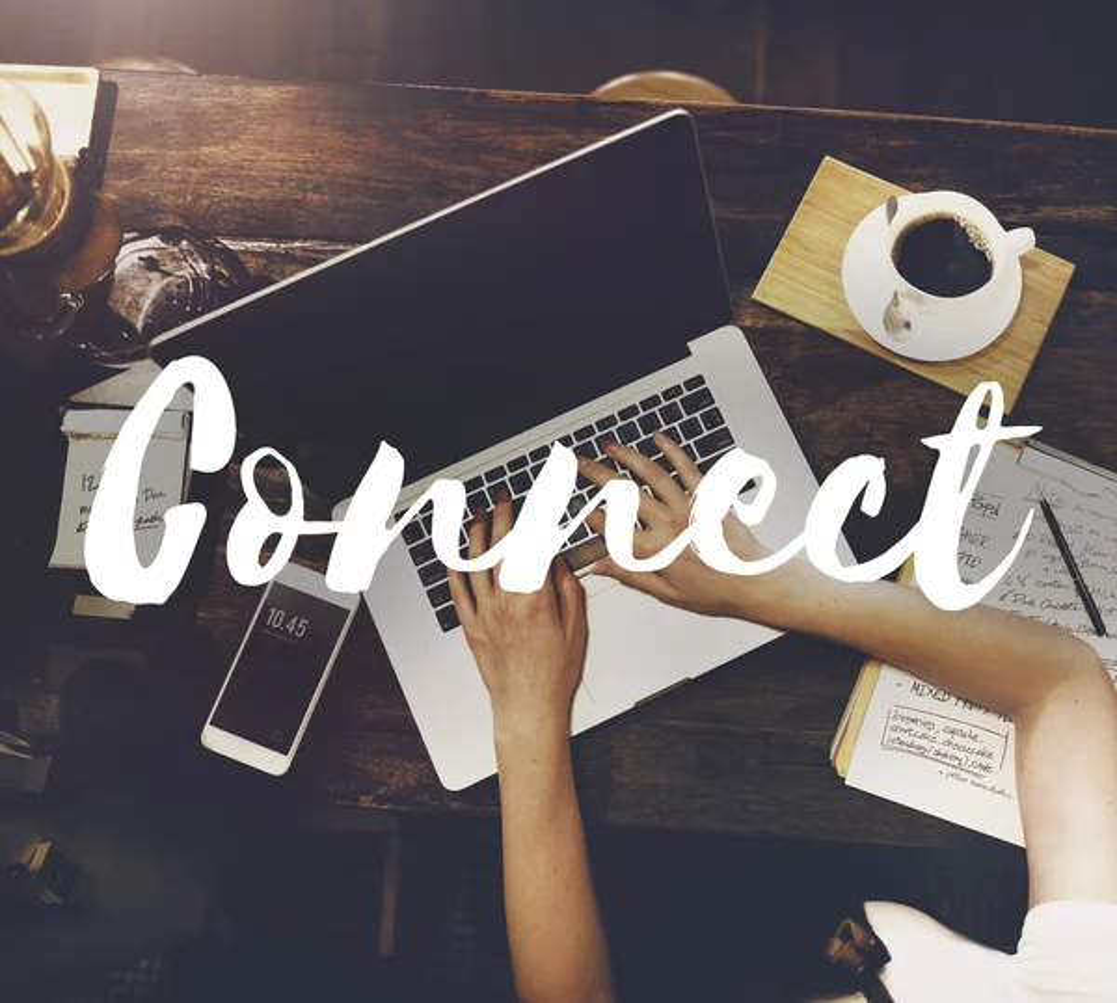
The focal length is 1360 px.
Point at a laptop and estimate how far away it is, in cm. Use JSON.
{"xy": [516, 384], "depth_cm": 99.9}
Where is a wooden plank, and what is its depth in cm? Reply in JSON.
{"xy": [827, 302], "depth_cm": 105.2}
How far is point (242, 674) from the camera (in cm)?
103.6
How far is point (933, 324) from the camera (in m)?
1.01
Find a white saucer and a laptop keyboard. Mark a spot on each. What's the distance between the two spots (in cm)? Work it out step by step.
White saucer: pixel (929, 330), depth ≈ 101.5 cm
Laptop keyboard: pixel (583, 440), depth ≈ 104.1 cm
Gap in the image plane ≈ 27.1 cm
Depth gap = 104.1 - 101.5 = 2.6 cm
Distance = √(gap in the image plane² + depth gap²) = √(27.1² + 2.6²) = 27.2 cm
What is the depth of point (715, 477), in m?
1.04
